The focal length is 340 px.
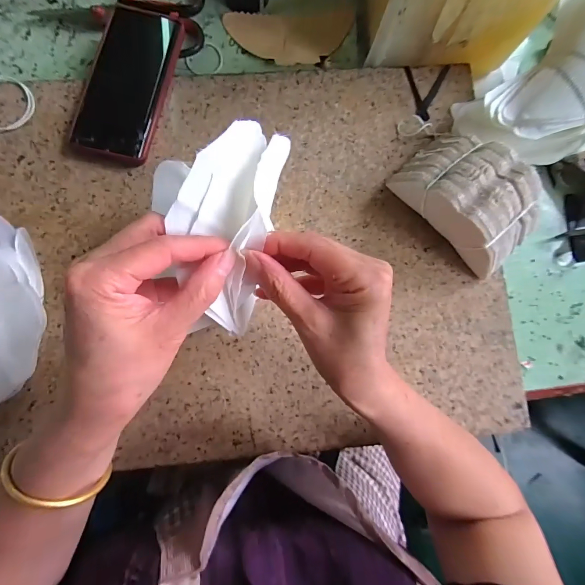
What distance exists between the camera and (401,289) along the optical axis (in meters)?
0.336

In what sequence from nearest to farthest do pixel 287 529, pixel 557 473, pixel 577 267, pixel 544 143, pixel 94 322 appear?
pixel 94 322
pixel 287 529
pixel 544 143
pixel 577 267
pixel 557 473

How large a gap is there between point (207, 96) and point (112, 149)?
113 millimetres

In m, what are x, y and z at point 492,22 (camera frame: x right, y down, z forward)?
(0.198, -0.267, 0.333)

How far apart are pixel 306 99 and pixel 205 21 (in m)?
0.165

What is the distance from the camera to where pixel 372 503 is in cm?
43.9

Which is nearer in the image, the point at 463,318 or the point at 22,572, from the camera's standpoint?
the point at 22,572

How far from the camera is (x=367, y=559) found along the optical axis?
22.5 centimetres

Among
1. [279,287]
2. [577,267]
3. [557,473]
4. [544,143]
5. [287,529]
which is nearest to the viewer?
[279,287]

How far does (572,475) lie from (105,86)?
1.562 m

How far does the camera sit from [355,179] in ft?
1.147

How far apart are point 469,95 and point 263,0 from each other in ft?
0.857

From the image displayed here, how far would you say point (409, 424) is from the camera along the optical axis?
229 millimetres

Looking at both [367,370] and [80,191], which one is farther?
[80,191]

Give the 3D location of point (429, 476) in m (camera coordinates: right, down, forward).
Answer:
(0.105, 0.142, 0.259)

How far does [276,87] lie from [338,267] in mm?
275

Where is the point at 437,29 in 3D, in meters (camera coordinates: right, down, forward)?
(0.146, -0.265, 0.339)

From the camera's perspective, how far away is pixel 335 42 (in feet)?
1.296

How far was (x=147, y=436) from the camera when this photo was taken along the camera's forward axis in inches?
12.06

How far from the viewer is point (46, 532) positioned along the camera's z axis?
0.684 feet

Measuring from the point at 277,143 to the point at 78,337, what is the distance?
16.2 centimetres

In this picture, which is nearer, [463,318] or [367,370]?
[367,370]

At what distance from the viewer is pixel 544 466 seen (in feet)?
3.694
